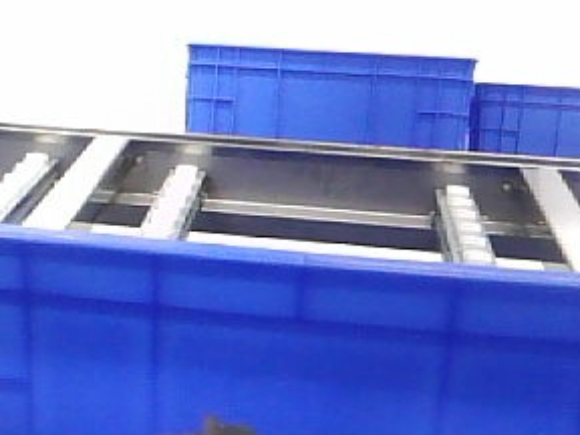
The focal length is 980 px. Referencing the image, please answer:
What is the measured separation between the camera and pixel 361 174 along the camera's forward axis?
3.224 ft

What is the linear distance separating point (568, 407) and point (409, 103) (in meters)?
0.774

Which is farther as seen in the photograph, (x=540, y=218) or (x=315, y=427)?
(x=540, y=218)

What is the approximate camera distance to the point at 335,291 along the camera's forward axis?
1.454 feet

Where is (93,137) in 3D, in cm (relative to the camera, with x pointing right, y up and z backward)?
(-19.8, 8.0, -98.2)

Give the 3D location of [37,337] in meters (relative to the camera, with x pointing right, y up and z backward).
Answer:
(-0.121, -0.058, -0.464)

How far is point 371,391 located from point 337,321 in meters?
0.039

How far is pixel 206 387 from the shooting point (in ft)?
1.530

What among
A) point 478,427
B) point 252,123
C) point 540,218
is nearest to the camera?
point 478,427

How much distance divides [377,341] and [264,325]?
0.169ft

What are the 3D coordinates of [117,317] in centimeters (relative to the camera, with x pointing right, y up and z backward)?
(-8.1, -4.7, -45.6)

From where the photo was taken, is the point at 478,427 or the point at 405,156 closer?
the point at 478,427

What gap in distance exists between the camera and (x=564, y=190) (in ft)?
3.026

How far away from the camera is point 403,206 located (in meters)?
0.989

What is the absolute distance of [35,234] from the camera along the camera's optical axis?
44.9cm

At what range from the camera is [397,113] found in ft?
3.935

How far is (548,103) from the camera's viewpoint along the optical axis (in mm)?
1348

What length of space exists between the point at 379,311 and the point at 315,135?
2.545ft

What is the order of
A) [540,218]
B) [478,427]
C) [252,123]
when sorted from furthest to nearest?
[252,123], [540,218], [478,427]

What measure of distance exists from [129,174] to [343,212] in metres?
0.219

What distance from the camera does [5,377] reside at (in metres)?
0.474

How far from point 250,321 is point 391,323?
0.208ft
